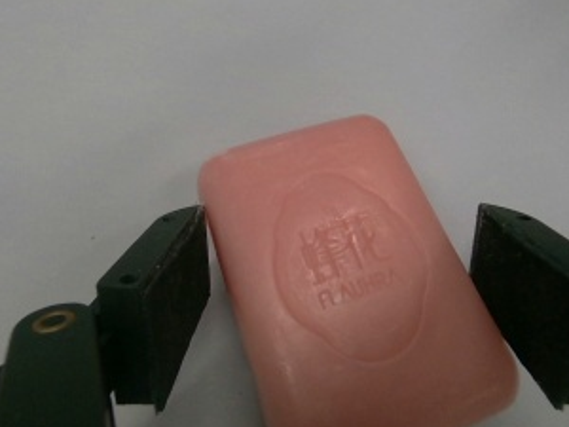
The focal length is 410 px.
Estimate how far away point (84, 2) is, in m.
0.161
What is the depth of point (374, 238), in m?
0.091
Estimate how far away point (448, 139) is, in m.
0.138
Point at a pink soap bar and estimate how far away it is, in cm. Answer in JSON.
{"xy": [380, 359], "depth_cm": 8.1}
